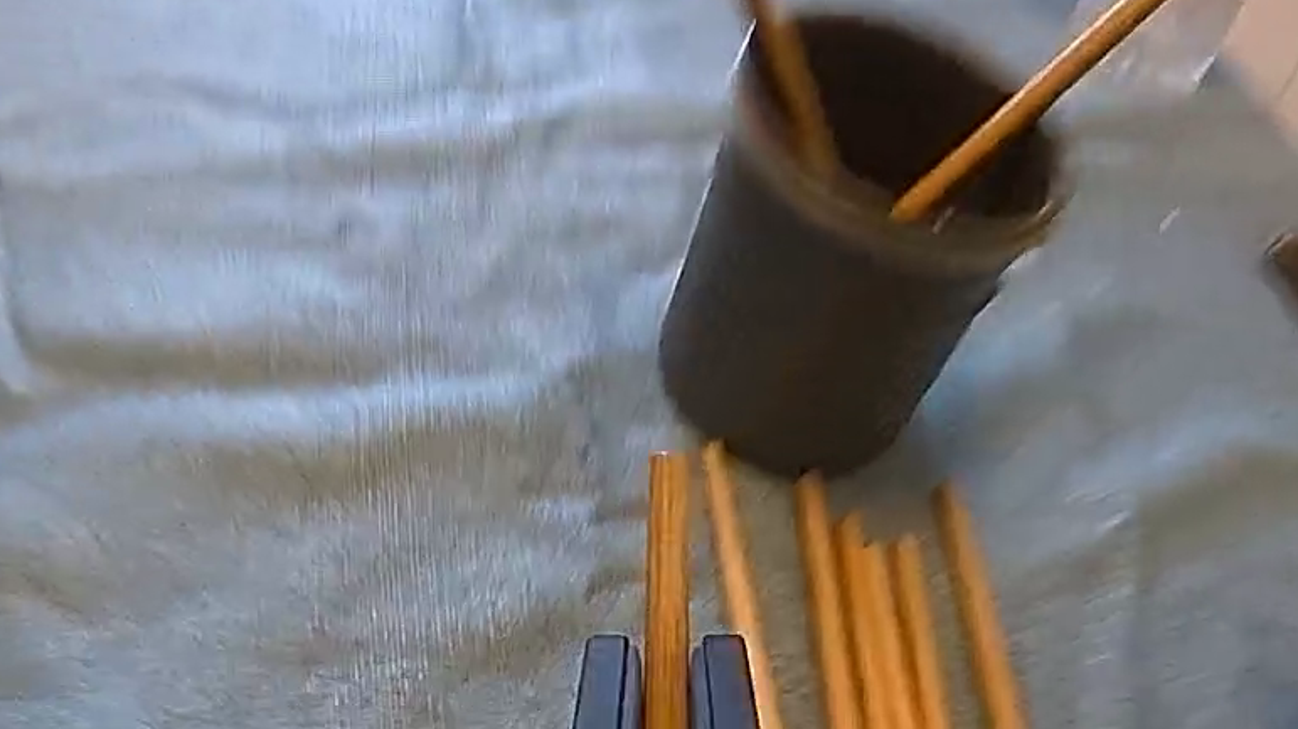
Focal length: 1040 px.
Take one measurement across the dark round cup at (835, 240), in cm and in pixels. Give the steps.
Real size ≈ 12.1 cm
Opposite edges: (717, 438), (950, 49)
Size in the image = √((950 − 717)² + (438 − 49)²) = 453 px
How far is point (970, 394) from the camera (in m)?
0.32
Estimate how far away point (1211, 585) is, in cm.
28.5
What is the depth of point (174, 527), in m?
0.24
